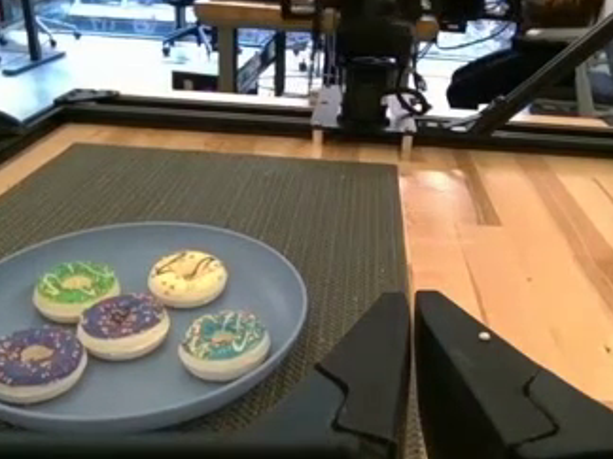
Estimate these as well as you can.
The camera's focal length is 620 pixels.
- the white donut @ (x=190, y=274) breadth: 5 centimeters
